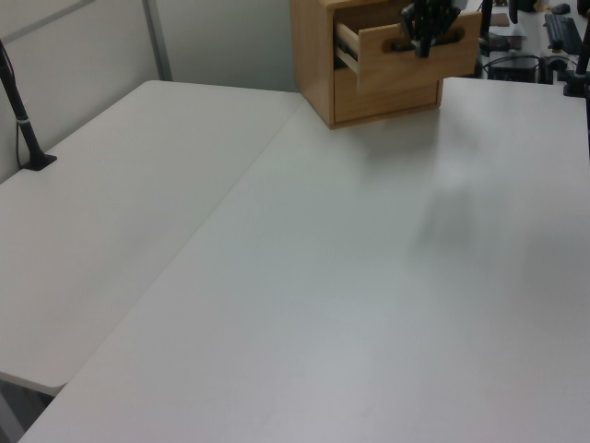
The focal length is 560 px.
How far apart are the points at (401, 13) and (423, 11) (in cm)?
4.3
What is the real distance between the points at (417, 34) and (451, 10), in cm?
8.4
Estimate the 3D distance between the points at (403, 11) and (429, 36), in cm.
8.2
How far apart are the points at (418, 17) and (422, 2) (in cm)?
2.9
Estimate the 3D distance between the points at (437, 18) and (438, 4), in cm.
2.7
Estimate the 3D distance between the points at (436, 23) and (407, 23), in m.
0.063
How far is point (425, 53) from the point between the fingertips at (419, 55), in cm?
1.4
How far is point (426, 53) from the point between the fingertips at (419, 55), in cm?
1.6
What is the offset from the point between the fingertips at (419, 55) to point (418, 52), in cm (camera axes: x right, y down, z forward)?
-0.5, -0.3, -1.6
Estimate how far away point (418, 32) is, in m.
1.110
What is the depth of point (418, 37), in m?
1.115
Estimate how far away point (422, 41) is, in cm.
112.2
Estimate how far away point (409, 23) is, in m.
1.084
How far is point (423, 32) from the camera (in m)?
1.109
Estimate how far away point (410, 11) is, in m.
1.078
